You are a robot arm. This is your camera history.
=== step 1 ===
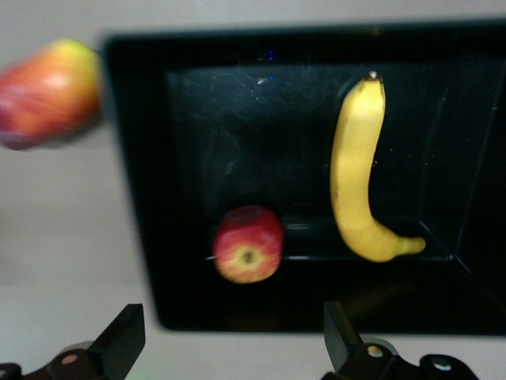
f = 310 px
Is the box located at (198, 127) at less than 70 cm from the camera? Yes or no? Yes
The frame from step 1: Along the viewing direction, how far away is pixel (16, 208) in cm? 34.6 cm
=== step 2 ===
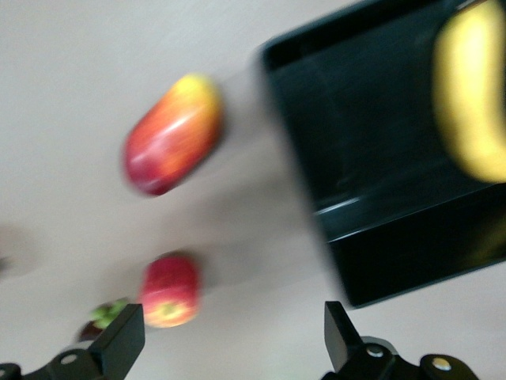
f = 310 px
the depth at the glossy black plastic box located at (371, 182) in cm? 33.8 cm
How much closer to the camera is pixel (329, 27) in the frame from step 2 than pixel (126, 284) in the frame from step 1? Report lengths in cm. 16.0 cm
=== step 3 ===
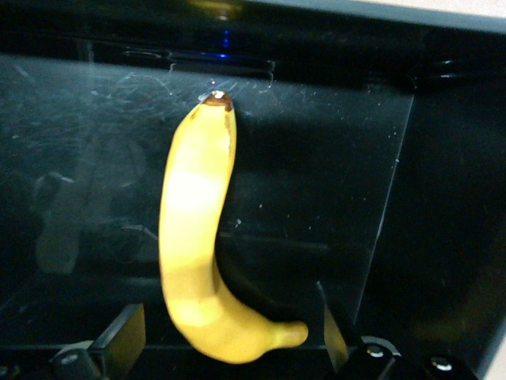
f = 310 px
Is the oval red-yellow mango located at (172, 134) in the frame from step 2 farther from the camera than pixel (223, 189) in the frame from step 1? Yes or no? No
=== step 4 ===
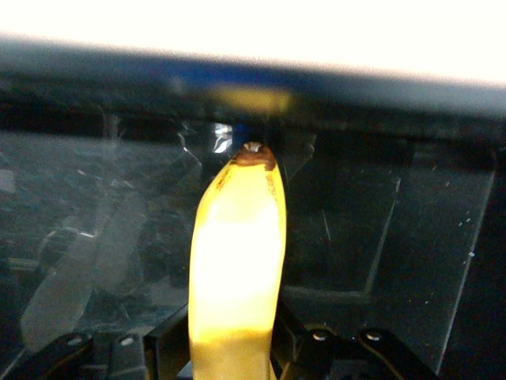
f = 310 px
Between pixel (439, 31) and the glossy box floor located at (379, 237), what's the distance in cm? 10.6 cm
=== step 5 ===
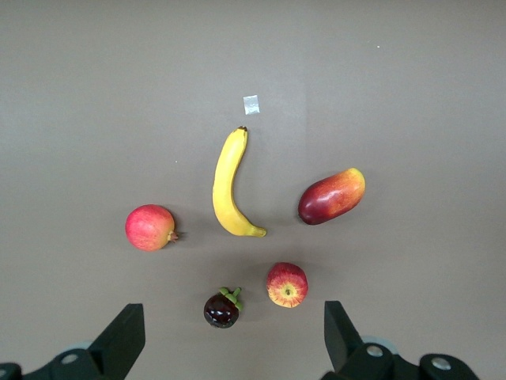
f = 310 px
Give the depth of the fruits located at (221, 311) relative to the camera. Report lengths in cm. 51.7 cm
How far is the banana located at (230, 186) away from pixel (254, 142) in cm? 8.5 cm
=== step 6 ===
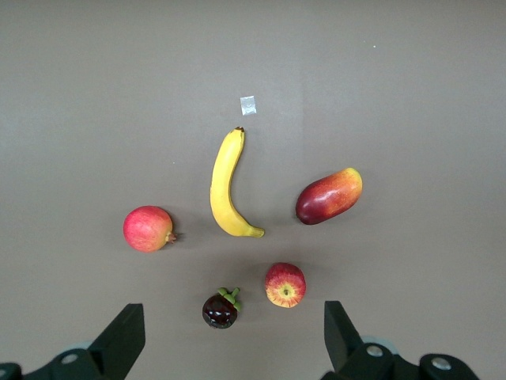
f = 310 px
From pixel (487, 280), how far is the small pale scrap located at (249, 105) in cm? 52.3 cm
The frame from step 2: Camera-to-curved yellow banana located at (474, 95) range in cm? 27.0 cm
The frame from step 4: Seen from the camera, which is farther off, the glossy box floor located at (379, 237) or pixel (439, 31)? The glossy box floor located at (379, 237)
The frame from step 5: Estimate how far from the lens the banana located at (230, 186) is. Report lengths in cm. 51.4 cm
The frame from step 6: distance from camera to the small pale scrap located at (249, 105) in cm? 51.8 cm
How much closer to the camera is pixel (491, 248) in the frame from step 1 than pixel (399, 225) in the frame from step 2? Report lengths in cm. 6.1 cm
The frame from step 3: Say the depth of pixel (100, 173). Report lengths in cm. 19.0 cm
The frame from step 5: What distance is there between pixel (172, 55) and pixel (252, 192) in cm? 26.8 cm
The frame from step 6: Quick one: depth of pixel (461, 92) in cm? 50.3 cm
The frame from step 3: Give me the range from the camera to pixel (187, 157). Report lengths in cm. 15.7 cm
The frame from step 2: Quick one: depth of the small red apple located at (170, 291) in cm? 30.3 cm
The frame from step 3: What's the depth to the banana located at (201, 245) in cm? 17.3 cm
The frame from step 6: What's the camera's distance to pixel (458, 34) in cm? 49.2 cm
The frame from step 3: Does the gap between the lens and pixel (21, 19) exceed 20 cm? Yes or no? No
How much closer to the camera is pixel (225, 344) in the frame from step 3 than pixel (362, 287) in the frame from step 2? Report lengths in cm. 9.3 cm
